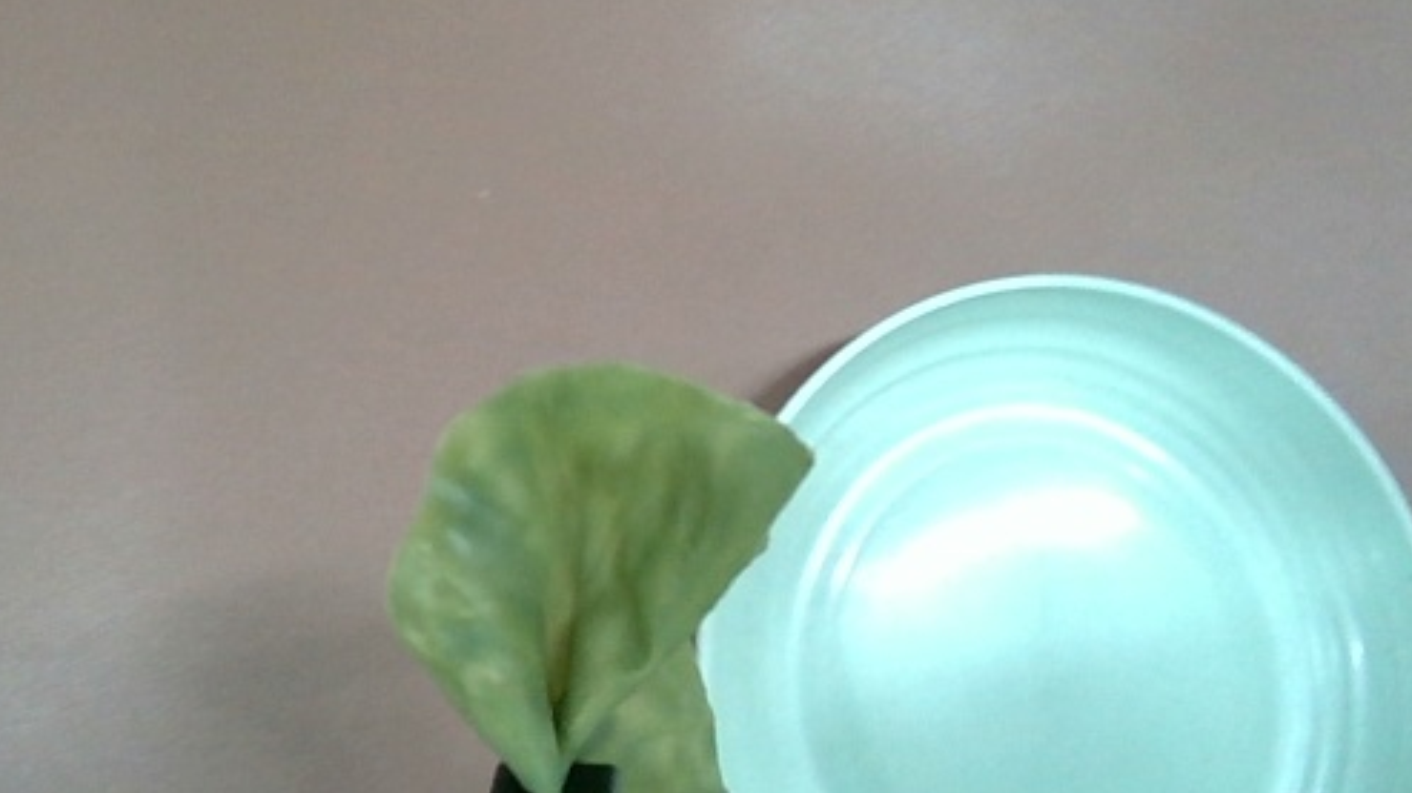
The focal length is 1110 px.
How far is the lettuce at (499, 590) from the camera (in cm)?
15.8
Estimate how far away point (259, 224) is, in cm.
28.3
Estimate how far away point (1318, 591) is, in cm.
29.4
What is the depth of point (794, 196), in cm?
30.6
